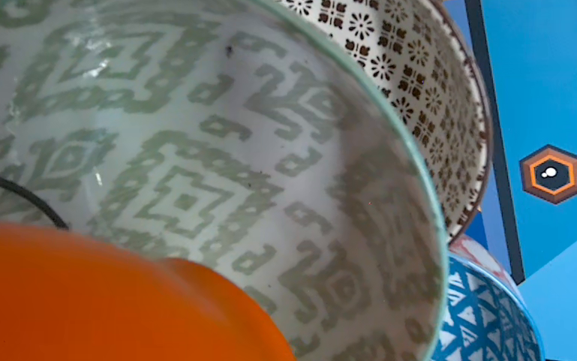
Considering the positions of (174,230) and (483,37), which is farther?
(483,37)

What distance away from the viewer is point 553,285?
416 millimetres

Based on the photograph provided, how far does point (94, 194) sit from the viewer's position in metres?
0.158

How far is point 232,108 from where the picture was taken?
0.461 ft

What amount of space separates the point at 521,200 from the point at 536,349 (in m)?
0.197

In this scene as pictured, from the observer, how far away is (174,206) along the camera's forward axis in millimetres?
162

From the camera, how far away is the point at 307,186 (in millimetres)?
146

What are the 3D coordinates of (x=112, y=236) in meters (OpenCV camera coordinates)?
(-0.056, 0.016, 0.166)

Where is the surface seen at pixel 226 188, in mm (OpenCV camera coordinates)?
(-19, 2, 158)

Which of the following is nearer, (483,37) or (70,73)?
(70,73)

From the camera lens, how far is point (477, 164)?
0.482ft

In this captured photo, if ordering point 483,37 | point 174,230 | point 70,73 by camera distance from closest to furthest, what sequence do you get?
point 70,73, point 174,230, point 483,37

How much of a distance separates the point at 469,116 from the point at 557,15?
0.221 metres

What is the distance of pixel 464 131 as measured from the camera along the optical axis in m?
0.151

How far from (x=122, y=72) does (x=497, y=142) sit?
0.318 meters

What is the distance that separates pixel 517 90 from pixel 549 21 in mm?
50

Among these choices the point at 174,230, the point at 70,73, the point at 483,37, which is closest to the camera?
the point at 70,73

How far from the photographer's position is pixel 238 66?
0.424 ft

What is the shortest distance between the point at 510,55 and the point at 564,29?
3.6 centimetres

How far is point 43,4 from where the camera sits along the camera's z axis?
0.100 metres

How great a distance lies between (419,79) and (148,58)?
94 millimetres

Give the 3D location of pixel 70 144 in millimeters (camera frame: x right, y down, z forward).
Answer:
(-61, -10, 145)
